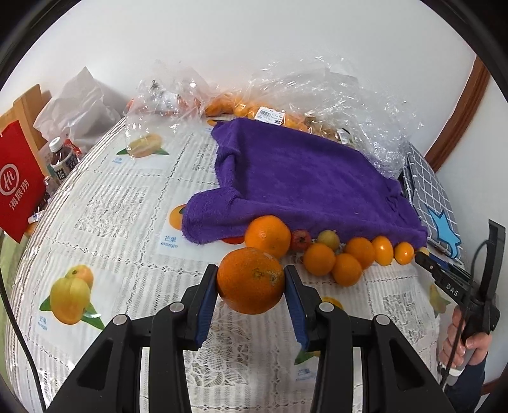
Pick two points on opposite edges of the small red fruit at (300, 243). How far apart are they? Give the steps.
True size: about 2.2 cm
Endpoints: (299, 252), (302, 230)
Apparent size = sqrt((302 - 299)^2 + (252 - 230)^2) = 22 px
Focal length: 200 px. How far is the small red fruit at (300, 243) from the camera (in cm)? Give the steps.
Distance = focal length * true size / apparent size = 200 * 2.2 / 22 = 20.0 cm
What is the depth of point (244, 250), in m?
0.110
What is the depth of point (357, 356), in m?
0.130
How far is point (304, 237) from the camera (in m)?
0.185
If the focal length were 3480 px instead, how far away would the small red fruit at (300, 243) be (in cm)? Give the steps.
Distance = focal length * true size / apparent size = 3480 * 2.2 / 22 = 348.0 cm
